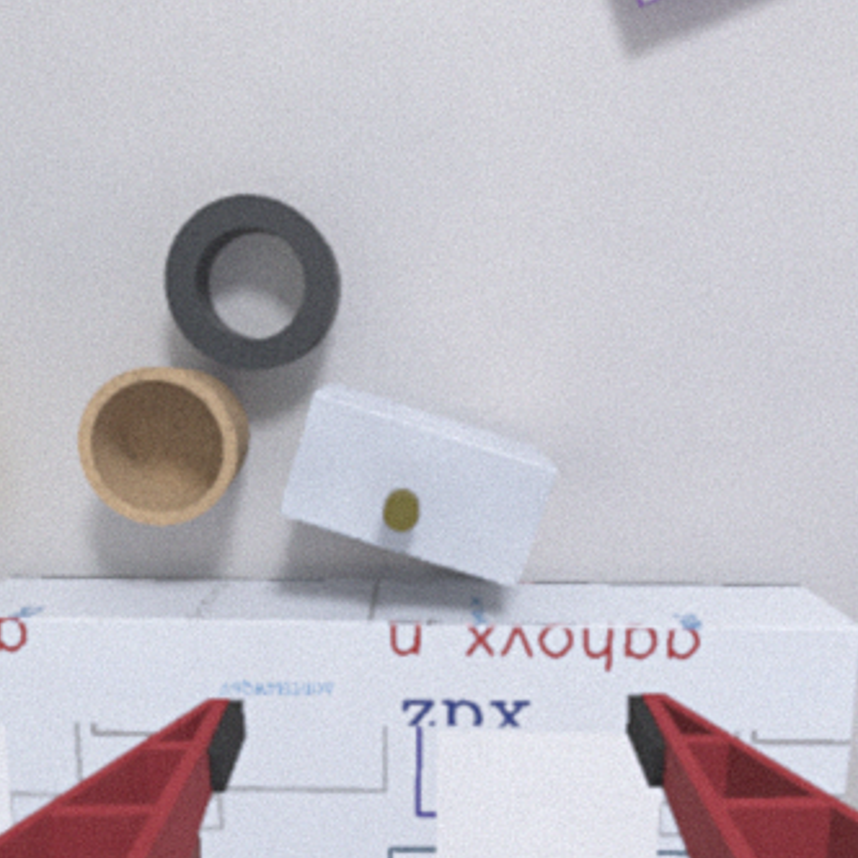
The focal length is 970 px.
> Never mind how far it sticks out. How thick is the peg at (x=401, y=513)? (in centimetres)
~1.0cm.
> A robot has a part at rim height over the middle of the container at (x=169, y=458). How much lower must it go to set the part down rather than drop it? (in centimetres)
~3.0cm.
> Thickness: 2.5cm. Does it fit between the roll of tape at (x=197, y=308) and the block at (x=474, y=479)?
No.
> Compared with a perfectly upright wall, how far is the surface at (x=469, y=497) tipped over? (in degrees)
~90 deg.
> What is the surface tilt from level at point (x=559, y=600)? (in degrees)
~90 deg.
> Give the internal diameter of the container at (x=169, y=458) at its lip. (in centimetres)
~3.8cm.
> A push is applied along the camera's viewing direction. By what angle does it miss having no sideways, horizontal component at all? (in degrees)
~6 deg.
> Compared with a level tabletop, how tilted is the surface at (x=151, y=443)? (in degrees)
~0 deg.
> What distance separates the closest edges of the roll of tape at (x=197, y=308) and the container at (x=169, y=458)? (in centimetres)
~0.6cm.
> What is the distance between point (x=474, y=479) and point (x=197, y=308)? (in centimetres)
~9.7cm.
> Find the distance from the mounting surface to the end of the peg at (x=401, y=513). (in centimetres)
~1.1cm.
